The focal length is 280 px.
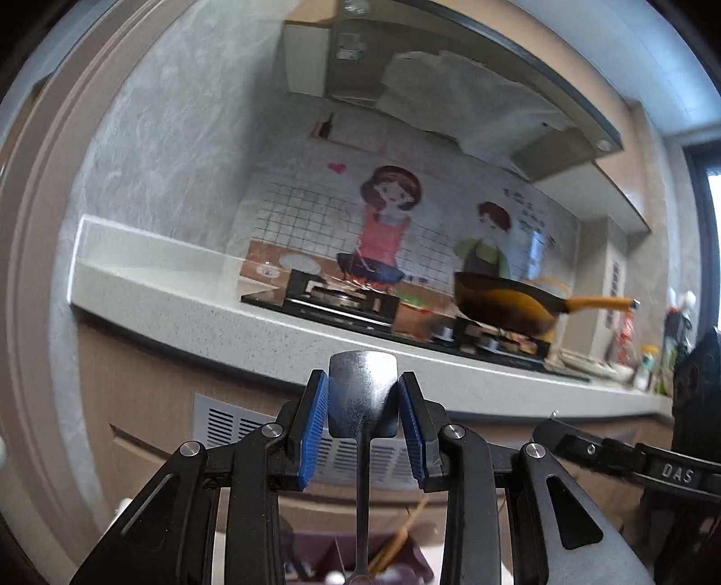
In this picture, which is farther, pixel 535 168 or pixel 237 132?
pixel 535 168

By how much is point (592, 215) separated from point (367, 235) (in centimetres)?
105.6

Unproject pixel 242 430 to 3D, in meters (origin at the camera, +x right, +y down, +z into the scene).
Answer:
(-0.131, 0.140, 0.261)

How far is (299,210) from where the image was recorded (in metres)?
0.801

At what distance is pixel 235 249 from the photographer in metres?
0.779

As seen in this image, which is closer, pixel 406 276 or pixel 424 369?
pixel 424 369

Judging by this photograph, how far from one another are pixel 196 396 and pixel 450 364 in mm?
273

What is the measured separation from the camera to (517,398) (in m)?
0.290

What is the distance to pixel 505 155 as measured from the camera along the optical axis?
81.3 centimetres

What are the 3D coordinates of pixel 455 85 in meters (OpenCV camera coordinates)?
(0.260, -0.604, 0.554)

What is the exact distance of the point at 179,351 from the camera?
23.1 cm

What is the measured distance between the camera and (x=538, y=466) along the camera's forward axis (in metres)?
0.055

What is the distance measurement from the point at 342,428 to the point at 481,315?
567 millimetres

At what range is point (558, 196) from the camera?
90.1 cm

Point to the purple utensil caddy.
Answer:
(330, 556)

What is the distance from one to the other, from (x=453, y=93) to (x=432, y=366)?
2.507 ft

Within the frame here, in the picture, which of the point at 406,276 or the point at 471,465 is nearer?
the point at 471,465

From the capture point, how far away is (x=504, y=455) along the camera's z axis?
0.068 metres
